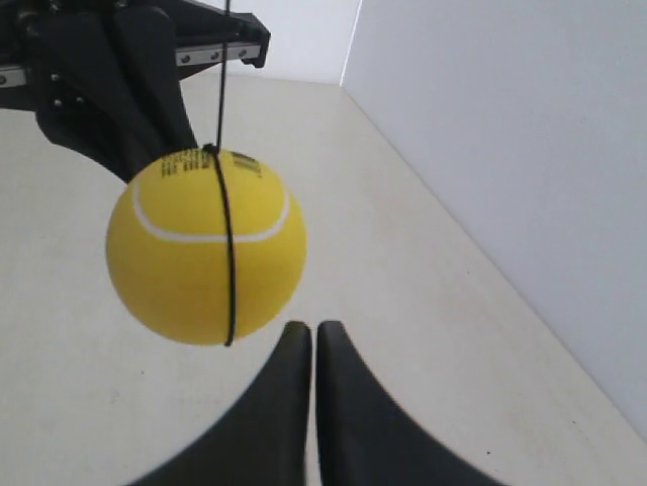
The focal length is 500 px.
Given the spot at column 417, row 107 and the spot at column 434, row 316, the farther one from the lens is the spot at column 417, row 107.
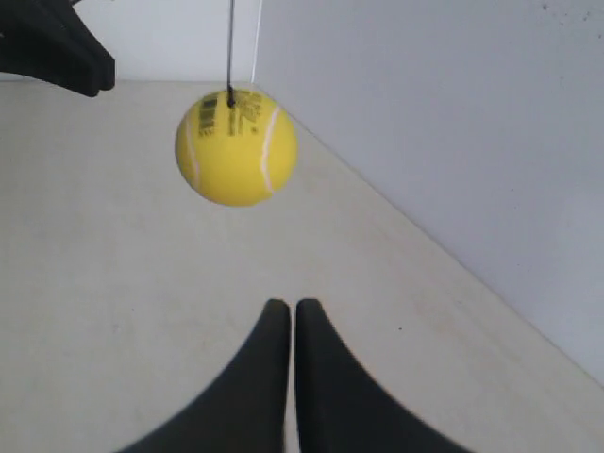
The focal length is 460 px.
Given the spot at column 144, row 306 and the spot at column 50, row 112, the farther one from the lens is the spot at column 50, row 112.
